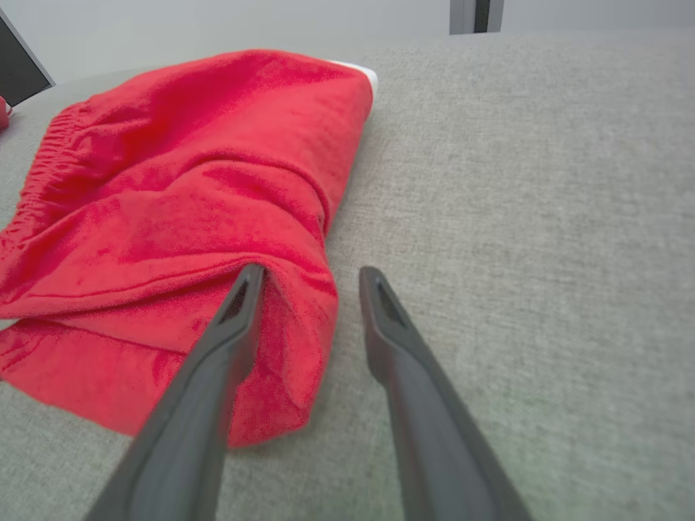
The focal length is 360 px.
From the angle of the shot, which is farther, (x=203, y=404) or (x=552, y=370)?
(x=552, y=370)

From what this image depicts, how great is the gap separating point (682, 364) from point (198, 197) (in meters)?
0.148

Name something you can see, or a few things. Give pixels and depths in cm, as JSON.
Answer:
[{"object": "shorts", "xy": [179, 195], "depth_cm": 11.9}]

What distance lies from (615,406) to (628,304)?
0.032 m

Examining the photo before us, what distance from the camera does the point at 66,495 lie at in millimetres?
100

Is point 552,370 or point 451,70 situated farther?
point 451,70

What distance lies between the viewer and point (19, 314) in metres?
0.118

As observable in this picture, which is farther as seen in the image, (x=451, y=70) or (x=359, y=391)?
(x=451, y=70)

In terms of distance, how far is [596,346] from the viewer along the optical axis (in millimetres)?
103

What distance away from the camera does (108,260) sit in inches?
4.82

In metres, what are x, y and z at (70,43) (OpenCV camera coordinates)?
(-0.618, -0.487, 0.721)

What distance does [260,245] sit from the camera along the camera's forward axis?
0.363 ft

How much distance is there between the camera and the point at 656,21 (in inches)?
17.78

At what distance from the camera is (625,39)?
224mm

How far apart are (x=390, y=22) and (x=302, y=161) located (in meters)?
0.530

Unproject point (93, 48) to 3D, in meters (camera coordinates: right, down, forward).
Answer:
(-0.557, -0.468, 0.718)

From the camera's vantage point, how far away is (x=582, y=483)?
0.280 feet

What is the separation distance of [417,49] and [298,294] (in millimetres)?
234
